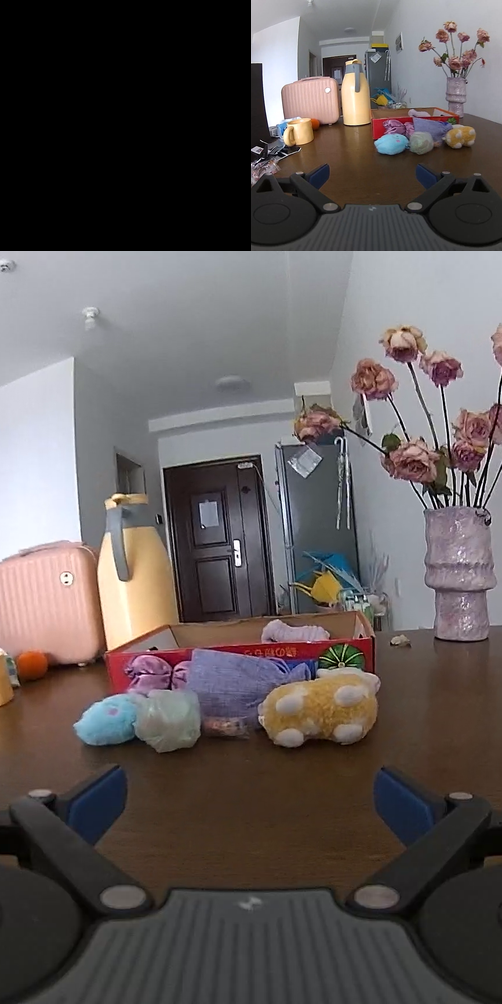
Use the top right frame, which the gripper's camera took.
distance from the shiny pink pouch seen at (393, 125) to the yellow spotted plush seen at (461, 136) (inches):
7.8
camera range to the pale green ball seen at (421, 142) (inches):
13.0
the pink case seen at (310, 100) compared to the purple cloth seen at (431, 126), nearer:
purple cloth
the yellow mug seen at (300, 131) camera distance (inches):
17.0
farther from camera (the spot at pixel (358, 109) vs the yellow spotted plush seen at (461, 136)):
spot at pixel (358, 109)
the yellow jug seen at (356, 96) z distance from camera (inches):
24.5
